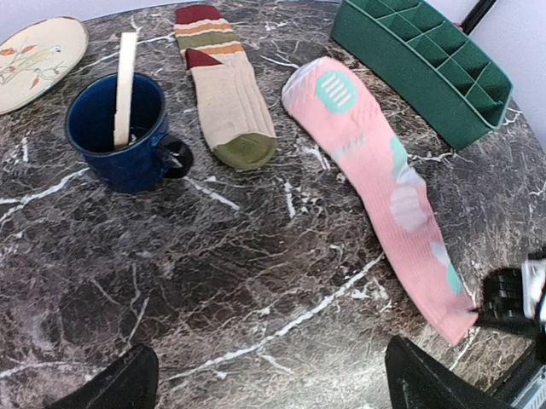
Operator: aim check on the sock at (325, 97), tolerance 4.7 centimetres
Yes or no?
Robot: No
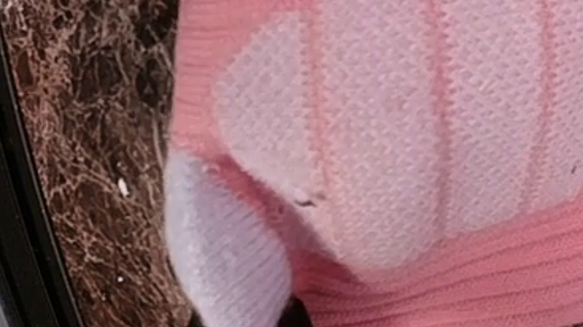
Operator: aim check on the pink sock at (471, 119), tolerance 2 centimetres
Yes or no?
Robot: No
